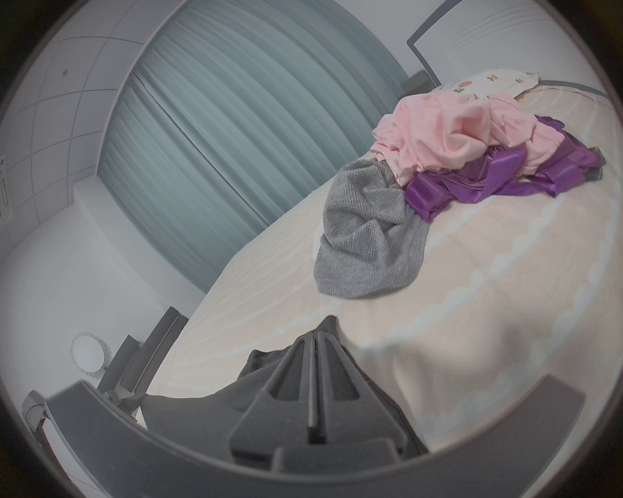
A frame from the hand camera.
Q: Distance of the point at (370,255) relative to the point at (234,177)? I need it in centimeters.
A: 153.4 cm.
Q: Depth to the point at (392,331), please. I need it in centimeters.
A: 13.1 cm.
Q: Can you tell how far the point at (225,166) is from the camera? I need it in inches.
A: 51.2 in.
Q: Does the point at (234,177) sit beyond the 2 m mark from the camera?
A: No.
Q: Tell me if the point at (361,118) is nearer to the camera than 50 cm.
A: No.
